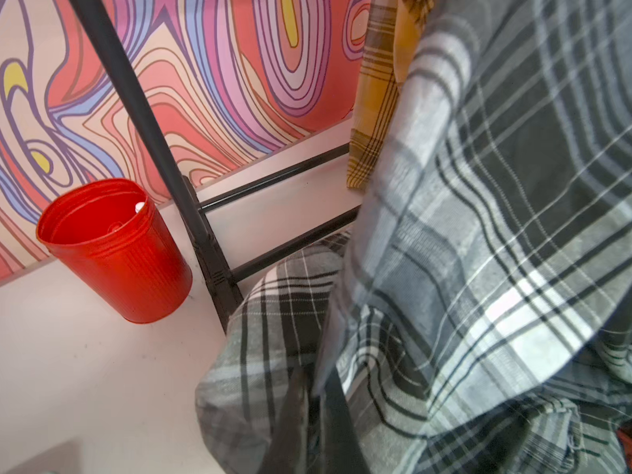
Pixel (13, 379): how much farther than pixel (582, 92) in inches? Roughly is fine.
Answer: 8 inches, approximately.
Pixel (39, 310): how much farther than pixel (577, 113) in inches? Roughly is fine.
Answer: 10 inches, approximately.
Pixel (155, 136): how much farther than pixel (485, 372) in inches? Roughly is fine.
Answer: 6 inches, approximately.
